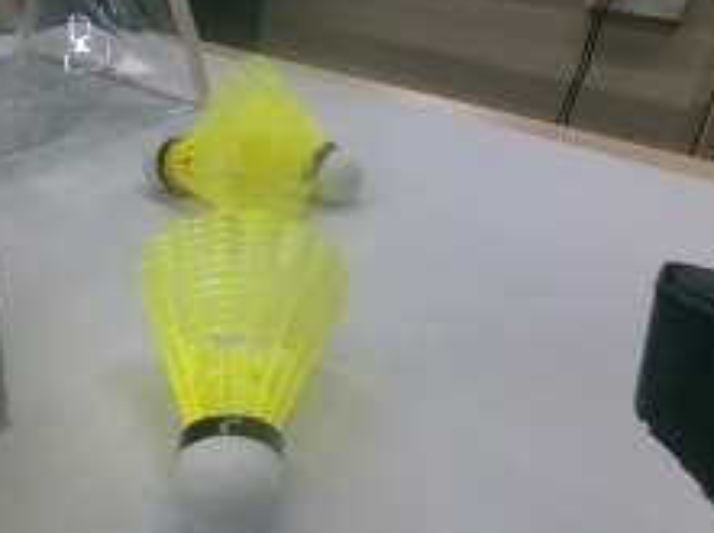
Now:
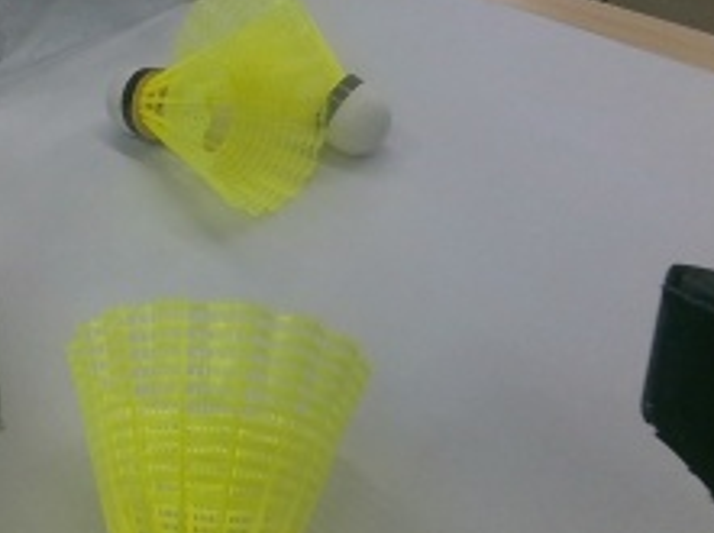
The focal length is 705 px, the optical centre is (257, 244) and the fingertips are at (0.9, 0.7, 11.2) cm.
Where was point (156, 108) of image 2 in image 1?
[184, 161]
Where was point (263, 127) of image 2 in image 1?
[264, 180]
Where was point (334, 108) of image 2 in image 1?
[318, 164]
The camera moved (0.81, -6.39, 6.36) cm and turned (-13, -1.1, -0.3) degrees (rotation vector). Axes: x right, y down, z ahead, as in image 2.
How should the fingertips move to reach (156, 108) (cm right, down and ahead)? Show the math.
In image 1: (184, 161)
Lens distortion: small
Corrected for the turn = (184, 161) rotated by (13, 1.1, 0.3) degrees = (195, -9)
Shift in y = -9 - 108 = -117 px
Pixels from centre = -9 - 244 = -253 px
Depth = (focal length * move down - pixels from centre * move ahead) / shift = (705 * (-6.39) - (-253) * 6.36) / (-117) = (-4504.95 - (-1609.08)) / (-117) = -2895.87 / (-117) = 24.8 cm
Right of the camera = (x - centre x) * depth / focal length = (156 - 257) * 24.8 / 705 = -3.6 cm
Down from the camera = (y - centre y) * depth / focal length = (108 - 244) * 24.8 / 705 = -4.8 cm
From the fingertips = (right, down, depth) - fingertips = (-3.6, -4.8, 24.8) - (0.9, 0.7, 11.2) = (-4.5, -5.5, 13.6) cm
Between the fingers? no
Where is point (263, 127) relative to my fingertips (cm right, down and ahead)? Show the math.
In image 1: (264, 180)
Lens distortion: small
Corrected for the turn = (264, 180) rotated by (13, 1.1, 0.3) degrees = (279, 12)
Shift in y = 12 - 127 = -115 px
Pixels from centre = 12 - 244 = -232 px
Depth = (focal length * move down - pixels from centre * move ahead) / shift = (705 * (-6.39) - (-232) * 6.36) / (-115) = (-4504.95 - (-1475.52)) / (-115) = -3029.43 / (-115) = 26.3 cm
Right of the camera = (x - centre x) * depth / focal length = (263 - 257) * 26.3 / 705 = 0.2 cm
Down from the camera = (y - centre y) * depth / focal length = (127 - 244) * 26.3 / 705 = -4.4 cm
From the fingertips = (right, down, depth) - fingertips = (0.2, -4.4, 26.3) - (0.9, 0.7, 11.2) = (-0.7, -5.1, 15.1) cm
Between the fingers? no
